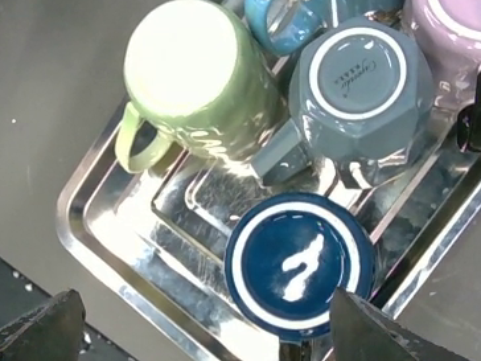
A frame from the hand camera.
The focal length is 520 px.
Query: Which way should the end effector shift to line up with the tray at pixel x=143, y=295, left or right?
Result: left
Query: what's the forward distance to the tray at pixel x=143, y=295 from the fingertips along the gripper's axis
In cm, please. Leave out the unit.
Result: 14
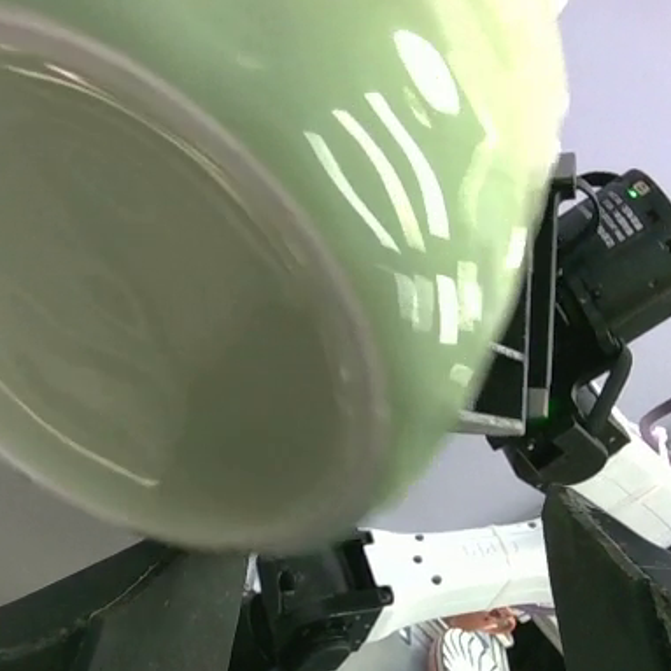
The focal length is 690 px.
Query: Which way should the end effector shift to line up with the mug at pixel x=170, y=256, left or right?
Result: left
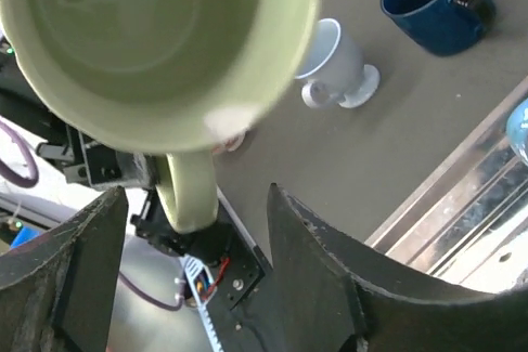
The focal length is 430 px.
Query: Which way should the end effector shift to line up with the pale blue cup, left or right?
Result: right
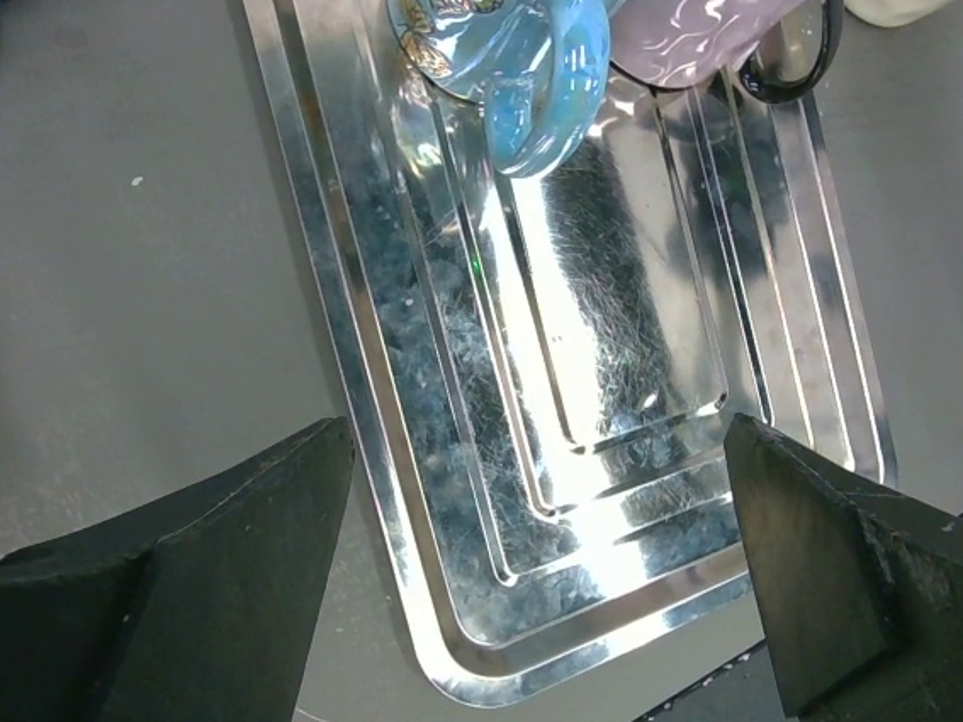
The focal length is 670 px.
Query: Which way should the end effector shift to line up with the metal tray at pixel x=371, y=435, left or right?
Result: left
